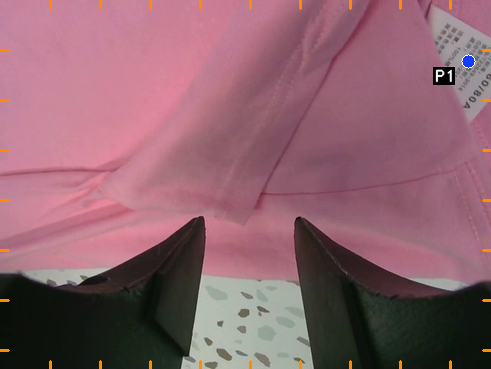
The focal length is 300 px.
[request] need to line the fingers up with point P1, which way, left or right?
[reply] Right.
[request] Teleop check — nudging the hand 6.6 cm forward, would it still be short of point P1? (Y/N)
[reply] N.
